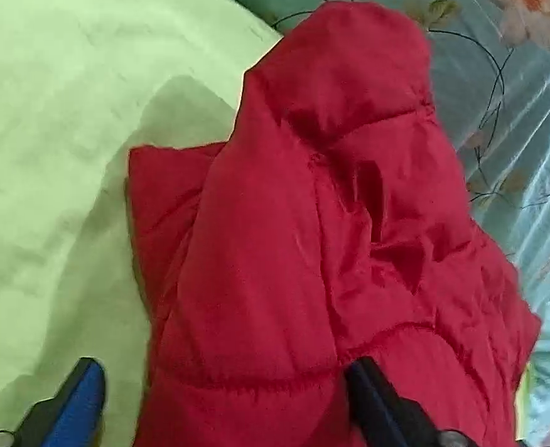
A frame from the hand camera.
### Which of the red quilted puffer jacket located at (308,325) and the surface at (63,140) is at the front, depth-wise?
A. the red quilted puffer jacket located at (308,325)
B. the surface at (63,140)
A

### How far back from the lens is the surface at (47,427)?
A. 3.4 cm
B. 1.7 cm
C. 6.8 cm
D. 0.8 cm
C

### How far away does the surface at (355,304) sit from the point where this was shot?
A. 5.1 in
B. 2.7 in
A

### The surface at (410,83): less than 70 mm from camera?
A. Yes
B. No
B

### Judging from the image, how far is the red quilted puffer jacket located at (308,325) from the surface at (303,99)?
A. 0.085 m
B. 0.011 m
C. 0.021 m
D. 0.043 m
A

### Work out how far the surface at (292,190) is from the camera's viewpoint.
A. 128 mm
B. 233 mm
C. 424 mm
A

